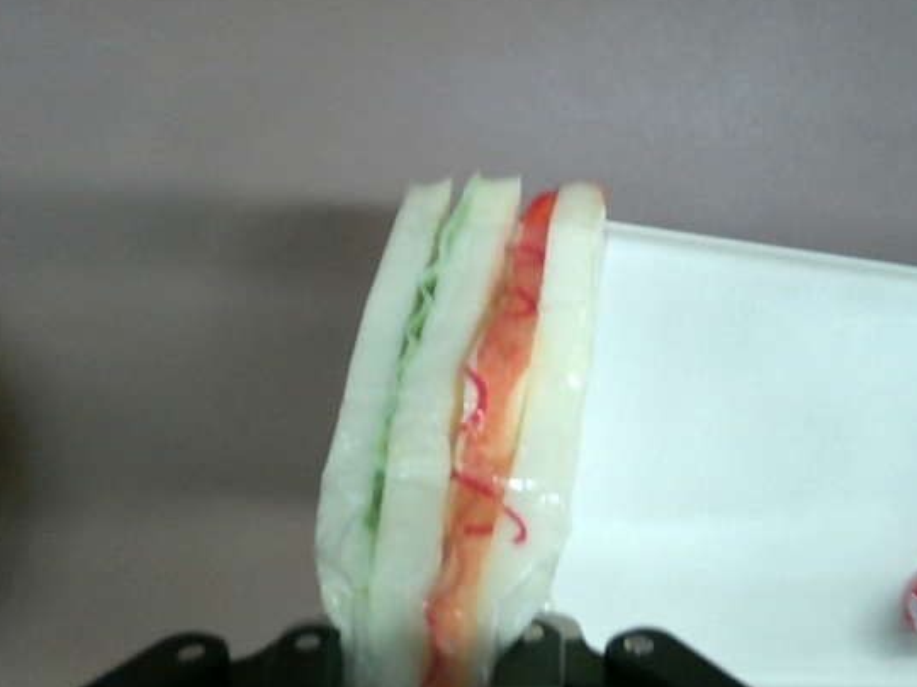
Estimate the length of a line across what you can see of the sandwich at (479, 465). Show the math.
True size ≈ 4.5 cm
Edge pixels: (331, 445), (573, 478)
Apparent size = √((573 - 331)² + (478 - 445)²) = 244 px
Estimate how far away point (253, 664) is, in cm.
10.6
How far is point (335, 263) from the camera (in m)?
0.30
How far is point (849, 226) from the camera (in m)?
0.33
